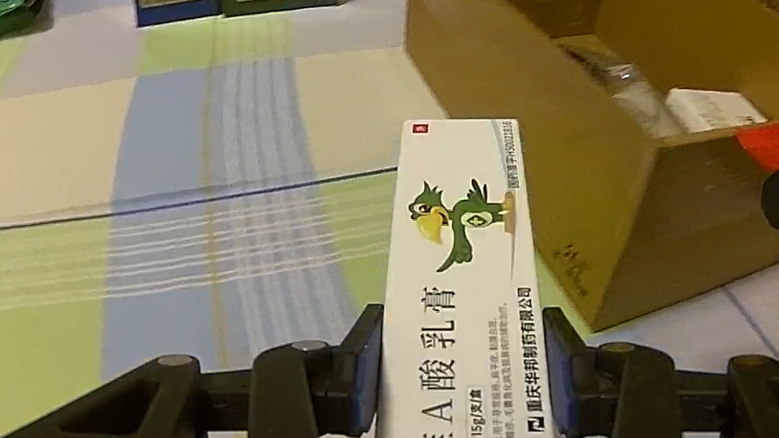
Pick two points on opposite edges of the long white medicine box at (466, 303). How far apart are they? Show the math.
Actual size ≈ 3.7 cm
Opposite edges: (385, 302), (540, 304)
Apparent size = sqrt((540 - 385)^2 + (304 - 302)^2) = 155 px
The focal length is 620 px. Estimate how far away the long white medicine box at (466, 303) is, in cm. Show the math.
Distance = focal length * actual size / apparent size = 620 * 3.7 / 155 = 14.8 cm
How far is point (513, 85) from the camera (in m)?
0.365
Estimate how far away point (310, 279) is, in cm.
34.1
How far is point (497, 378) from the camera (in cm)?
12.8
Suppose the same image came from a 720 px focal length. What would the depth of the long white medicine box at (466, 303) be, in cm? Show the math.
Distance = focal length * actual size / apparent size = 720 * 3.7 / 155 = 17.2 cm
